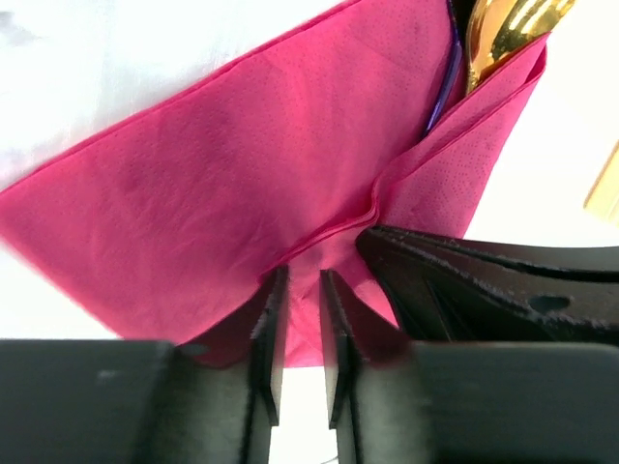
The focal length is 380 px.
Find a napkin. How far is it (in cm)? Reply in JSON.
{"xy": [256, 171], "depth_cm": 12.4}
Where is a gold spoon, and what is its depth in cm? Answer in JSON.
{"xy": [501, 24], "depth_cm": 13.1}
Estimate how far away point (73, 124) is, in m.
0.093
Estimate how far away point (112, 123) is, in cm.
9.7
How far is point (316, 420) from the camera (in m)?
0.222
